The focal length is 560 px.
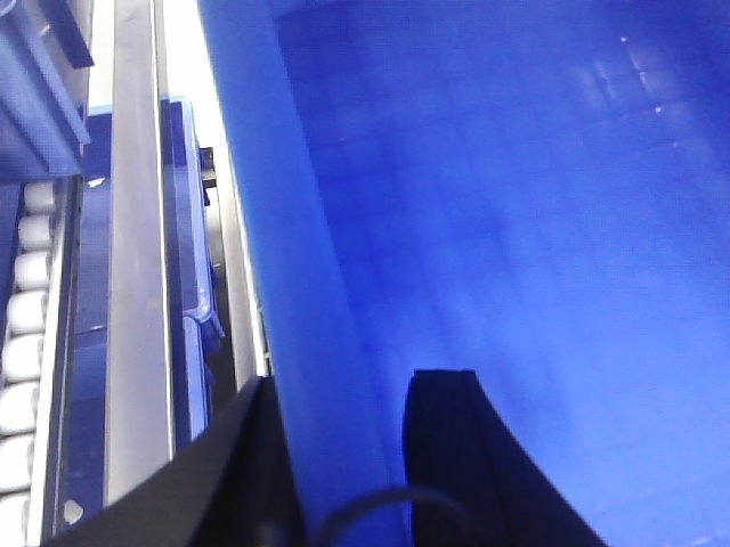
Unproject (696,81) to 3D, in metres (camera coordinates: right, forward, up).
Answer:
(0.185, 0.304, 0.090)

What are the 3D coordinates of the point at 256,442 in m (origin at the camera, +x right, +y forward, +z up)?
(-0.016, 0.094, -0.032)

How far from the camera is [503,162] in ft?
0.94

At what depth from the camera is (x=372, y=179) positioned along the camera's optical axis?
0.28 metres

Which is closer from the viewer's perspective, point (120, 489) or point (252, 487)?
point (252, 487)

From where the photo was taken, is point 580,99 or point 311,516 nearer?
point 311,516

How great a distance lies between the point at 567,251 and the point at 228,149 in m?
0.21

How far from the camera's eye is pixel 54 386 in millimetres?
391

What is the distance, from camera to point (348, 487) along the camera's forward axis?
0.08 metres

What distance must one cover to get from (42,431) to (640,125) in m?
0.41

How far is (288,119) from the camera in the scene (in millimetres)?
116

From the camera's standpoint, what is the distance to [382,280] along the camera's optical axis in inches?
10.47

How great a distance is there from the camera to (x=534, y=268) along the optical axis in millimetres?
270

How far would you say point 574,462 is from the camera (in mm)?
244

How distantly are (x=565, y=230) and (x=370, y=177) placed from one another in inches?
3.91

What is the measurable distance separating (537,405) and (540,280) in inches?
2.26

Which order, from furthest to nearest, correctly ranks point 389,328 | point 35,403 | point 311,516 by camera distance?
1. point 35,403
2. point 389,328
3. point 311,516

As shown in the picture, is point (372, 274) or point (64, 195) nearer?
point (372, 274)

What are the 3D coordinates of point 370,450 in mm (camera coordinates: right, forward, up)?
(3, 84, -30)

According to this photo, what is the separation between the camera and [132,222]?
1.306ft

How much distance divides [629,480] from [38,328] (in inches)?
15.27

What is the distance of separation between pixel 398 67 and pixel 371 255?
10.6 cm

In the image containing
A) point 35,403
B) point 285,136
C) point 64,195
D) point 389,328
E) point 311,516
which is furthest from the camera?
point 64,195
